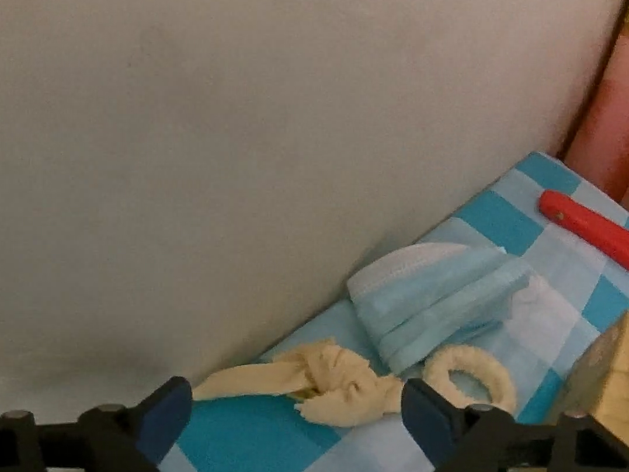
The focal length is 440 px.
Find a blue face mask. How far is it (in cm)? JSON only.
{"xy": [425, 294], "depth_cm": 20.3}
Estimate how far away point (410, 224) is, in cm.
24.3
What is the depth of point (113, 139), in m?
0.082
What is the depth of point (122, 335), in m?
0.126
